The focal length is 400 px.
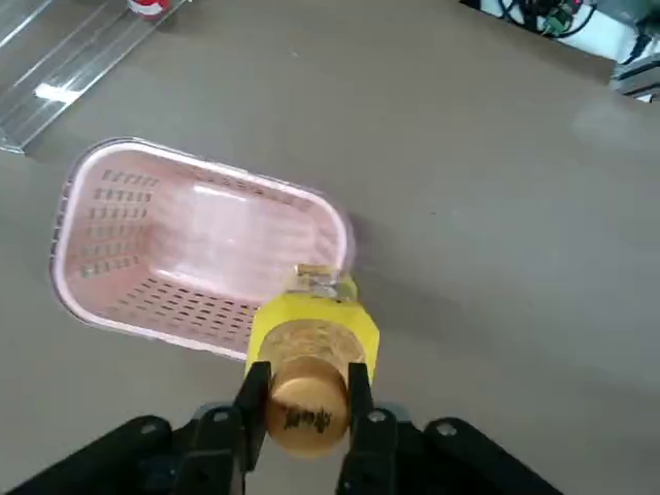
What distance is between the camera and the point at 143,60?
545 mm

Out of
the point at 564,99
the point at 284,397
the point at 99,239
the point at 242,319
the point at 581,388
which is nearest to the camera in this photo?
the point at 284,397

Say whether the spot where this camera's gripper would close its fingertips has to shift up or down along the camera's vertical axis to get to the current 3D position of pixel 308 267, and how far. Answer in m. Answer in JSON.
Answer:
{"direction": "up", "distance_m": 0.039}

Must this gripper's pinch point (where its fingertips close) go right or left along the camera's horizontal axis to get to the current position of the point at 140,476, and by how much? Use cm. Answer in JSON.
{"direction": "left", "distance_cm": 3.8}

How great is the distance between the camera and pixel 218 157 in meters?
0.57

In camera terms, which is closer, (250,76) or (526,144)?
(250,76)

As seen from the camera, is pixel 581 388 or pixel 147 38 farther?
pixel 581 388

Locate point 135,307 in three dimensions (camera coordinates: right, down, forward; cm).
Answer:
(-23.0, 6.4, 46.7)

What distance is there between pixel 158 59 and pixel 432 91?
0.39 metres

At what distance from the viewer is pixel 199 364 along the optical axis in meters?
0.61

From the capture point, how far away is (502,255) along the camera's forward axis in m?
0.62

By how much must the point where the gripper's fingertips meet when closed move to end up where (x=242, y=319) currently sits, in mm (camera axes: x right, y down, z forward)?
(-109, 36, 372)

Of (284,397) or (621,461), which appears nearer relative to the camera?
(284,397)

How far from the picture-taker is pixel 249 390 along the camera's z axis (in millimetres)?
127

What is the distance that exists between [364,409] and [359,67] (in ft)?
1.81

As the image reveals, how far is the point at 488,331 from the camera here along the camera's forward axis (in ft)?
2.09

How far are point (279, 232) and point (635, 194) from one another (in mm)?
564

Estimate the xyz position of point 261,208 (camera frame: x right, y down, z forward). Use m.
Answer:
(-0.101, -0.064, 0.576)

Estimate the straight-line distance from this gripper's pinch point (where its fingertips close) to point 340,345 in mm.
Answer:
20

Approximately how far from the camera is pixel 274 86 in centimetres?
56.4

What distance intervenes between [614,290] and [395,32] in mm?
534

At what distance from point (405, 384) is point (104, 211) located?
49.2 cm

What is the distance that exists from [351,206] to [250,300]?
0.20m

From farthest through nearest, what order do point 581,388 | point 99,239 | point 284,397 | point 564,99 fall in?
point 581,388
point 564,99
point 99,239
point 284,397

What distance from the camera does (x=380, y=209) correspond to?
1.965 ft

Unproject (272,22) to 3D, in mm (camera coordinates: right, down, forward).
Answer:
(-82, -321, 552)

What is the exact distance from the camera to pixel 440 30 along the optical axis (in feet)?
1.88
